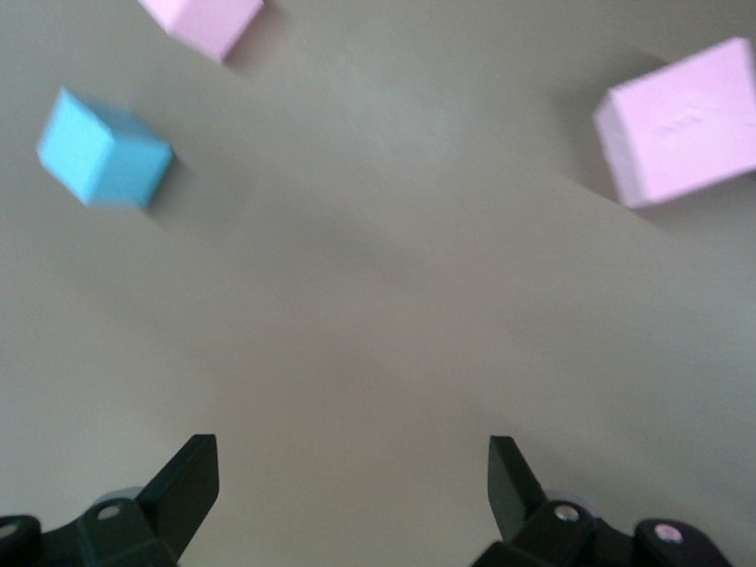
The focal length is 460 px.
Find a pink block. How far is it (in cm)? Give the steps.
Pixel: (676, 126)
Edge pixels: (665, 66), (707, 184)
Apparent size = √((707 − 665)² + (184 − 66)²) = 125 px
Physical size ≈ 6.4 cm
Depth = focal length × physical size ÷ apparent size = 460 × 6.4 ÷ 125 = 23.6 cm
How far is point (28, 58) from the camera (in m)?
0.43
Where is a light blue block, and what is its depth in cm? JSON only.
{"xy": [96, 148], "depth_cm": 34.4}
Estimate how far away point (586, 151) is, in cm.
30.2
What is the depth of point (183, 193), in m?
0.40
